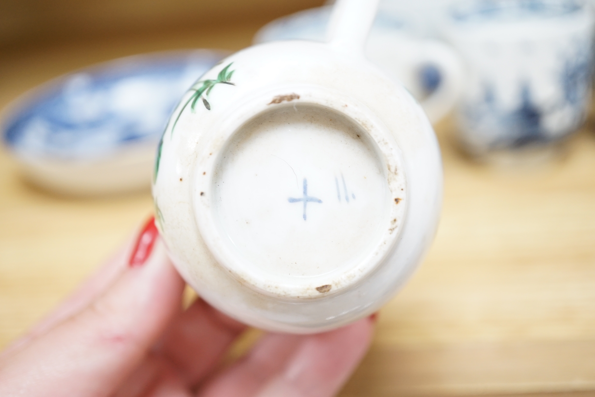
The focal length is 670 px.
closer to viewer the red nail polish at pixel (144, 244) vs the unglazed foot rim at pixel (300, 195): unglazed foot rim
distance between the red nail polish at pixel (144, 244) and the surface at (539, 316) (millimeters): 100
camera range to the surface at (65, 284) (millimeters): 194
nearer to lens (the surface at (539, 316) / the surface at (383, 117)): surface at (383, 117)
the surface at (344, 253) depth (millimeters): 127
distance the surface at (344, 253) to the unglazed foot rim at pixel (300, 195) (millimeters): 14
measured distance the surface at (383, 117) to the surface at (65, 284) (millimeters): 114
